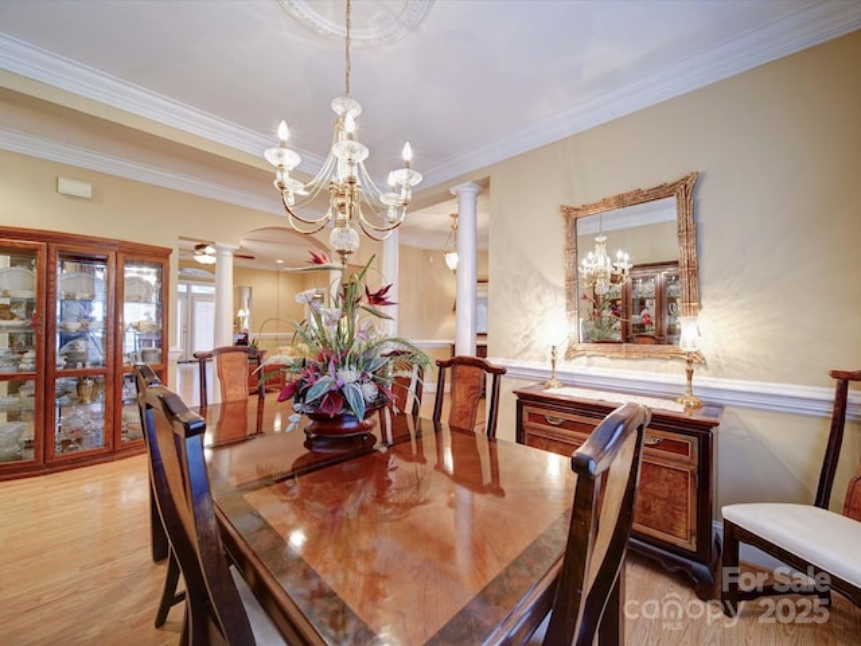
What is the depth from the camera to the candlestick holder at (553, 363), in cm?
234.6
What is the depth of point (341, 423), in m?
1.330
